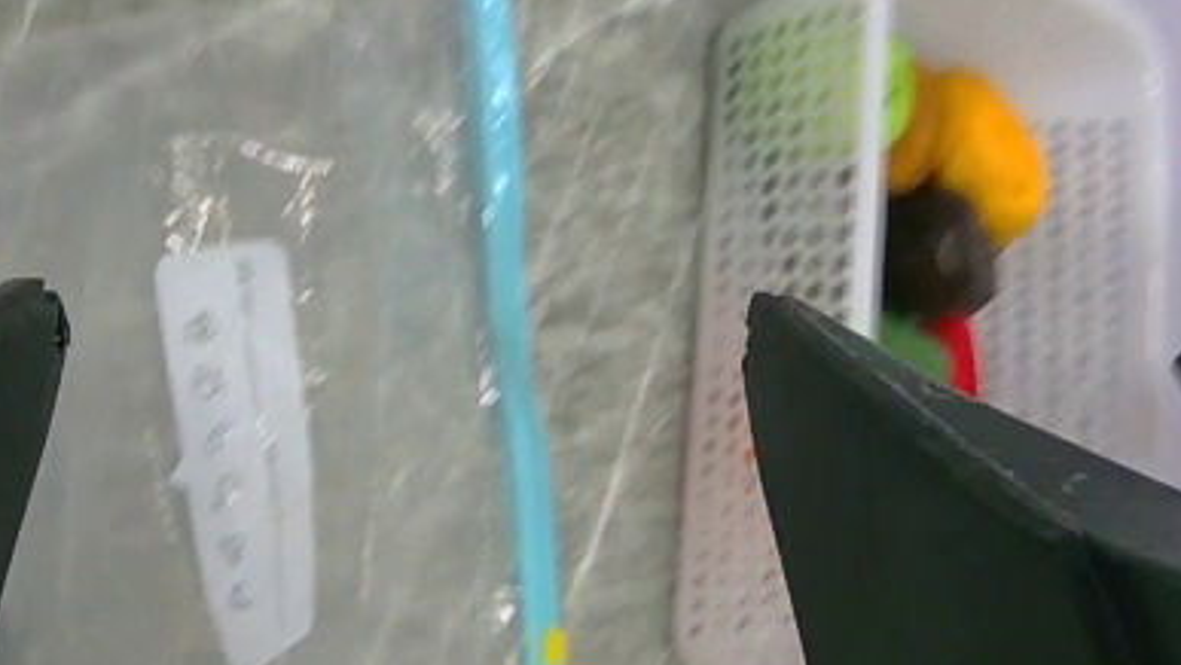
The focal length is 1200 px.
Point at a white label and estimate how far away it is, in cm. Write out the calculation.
Position in the image: (224, 300)
Edge pixels: (179, 467), (310, 454)
Apparent size = √((310 − 179)² + (467 − 454)²) = 132 px
Physical size ≈ 3.9 cm
Distance = focal length × physical size / apparent size = 1200 × 3.9 / 132 = 35.5 cm
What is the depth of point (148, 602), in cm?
35.2
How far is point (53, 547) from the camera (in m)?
0.335
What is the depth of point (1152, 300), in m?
0.569
